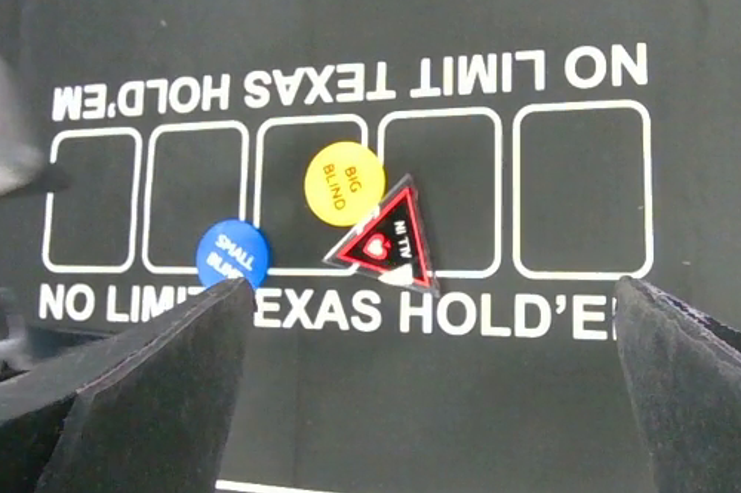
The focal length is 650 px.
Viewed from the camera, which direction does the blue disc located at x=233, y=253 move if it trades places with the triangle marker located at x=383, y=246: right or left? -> right
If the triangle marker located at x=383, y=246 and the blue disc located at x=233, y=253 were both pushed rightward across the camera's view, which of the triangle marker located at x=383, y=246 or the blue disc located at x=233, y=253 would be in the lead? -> the triangle marker
